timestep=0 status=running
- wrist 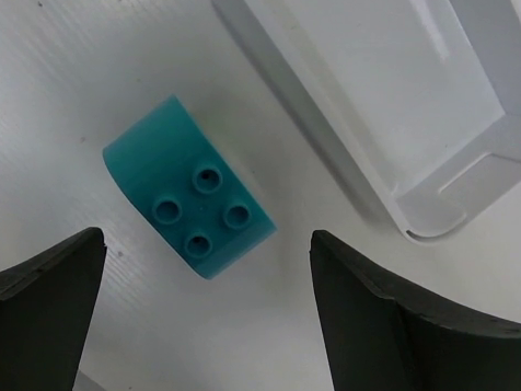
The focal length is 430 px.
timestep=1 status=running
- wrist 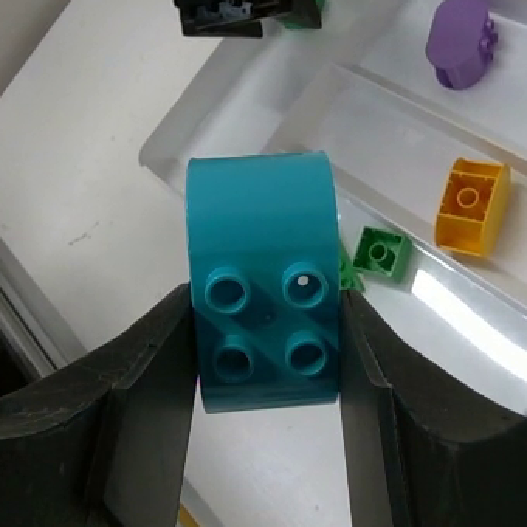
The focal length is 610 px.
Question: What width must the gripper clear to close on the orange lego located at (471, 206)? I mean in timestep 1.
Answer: 43 mm

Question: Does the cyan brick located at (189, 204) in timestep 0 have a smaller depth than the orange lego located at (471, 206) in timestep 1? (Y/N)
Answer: Y

